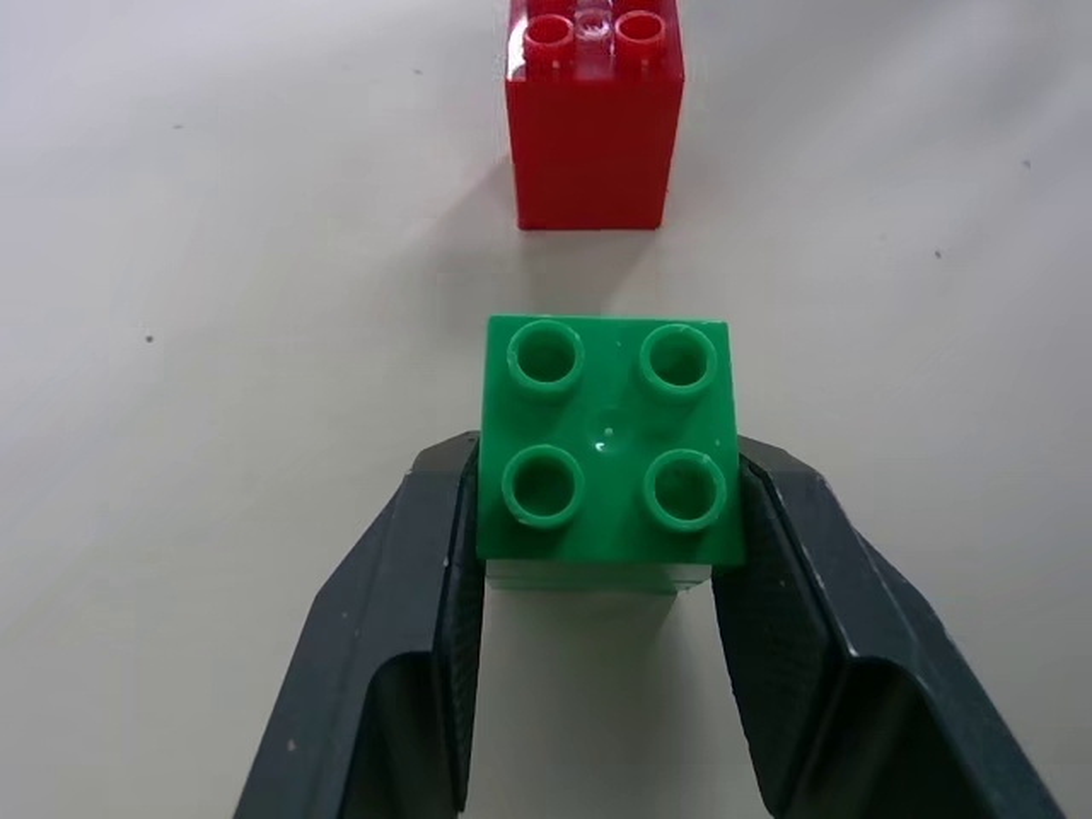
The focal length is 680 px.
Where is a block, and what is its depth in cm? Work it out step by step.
Position in the image: (592, 77)
Endpoints: (509, 114), (678, 114)
Span in the image = 678 - 509 = 169 px
Actual span ≈ 3.2 cm
Depth = focal length * actual span / span in the image = 680 * 3.2 / 169 = 12.9 cm
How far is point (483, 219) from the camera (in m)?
0.154
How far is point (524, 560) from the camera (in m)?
0.078
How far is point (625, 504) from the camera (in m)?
0.080
